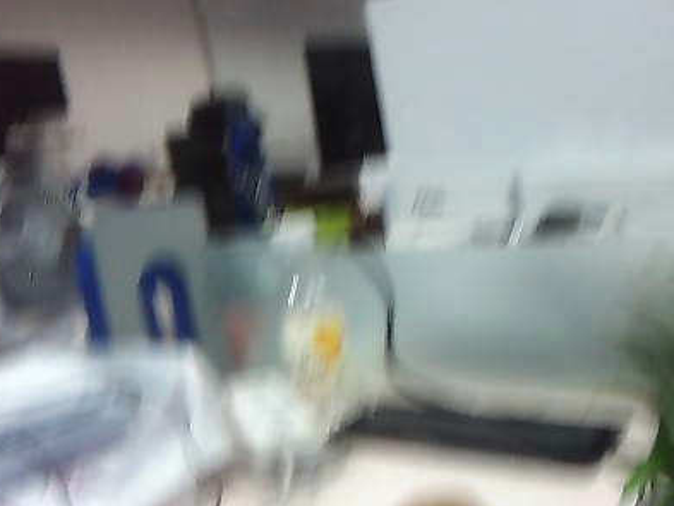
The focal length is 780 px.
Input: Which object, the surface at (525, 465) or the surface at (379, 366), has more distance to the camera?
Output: surface at (379, 366)
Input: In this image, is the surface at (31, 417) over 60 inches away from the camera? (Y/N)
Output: N
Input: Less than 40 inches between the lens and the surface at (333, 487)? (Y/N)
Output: Y
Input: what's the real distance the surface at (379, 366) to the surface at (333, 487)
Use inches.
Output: 9.8
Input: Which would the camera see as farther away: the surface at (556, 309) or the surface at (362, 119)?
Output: surface at (362, 119)
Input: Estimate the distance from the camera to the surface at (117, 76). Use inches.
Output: 172.5
